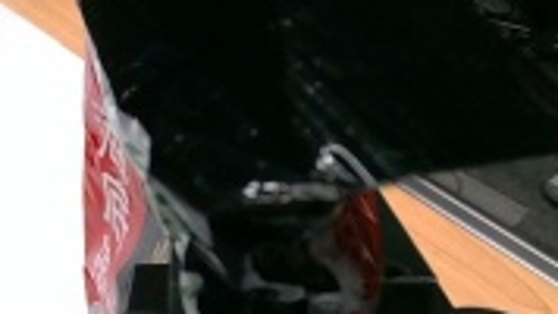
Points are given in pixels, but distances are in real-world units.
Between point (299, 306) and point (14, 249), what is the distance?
1.084 feet

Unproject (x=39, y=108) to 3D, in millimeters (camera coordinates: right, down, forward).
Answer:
(-162, -33, 447)

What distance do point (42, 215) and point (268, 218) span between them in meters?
0.350

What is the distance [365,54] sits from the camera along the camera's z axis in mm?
63

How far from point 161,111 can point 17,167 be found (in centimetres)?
37.4

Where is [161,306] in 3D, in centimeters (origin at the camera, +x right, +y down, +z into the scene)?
(-1.5, 1.9, 8.6)

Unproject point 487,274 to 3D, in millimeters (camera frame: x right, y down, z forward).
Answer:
(115, 66, 391)

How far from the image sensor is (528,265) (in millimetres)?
406

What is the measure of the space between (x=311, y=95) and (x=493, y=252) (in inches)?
14.63

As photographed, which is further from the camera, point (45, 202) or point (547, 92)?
point (45, 202)

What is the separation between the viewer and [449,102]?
2.30 inches

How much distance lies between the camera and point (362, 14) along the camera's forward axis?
67 mm

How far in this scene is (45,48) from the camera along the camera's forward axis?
498mm

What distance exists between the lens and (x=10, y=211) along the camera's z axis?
1.235 feet

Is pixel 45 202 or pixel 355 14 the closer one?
pixel 355 14

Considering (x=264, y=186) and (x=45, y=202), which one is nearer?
(x=264, y=186)

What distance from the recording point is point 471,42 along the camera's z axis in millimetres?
64

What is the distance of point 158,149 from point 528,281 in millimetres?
373

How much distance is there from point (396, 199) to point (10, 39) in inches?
12.13

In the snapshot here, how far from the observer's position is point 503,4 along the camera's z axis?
1.967 meters

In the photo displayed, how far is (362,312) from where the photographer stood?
71 millimetres
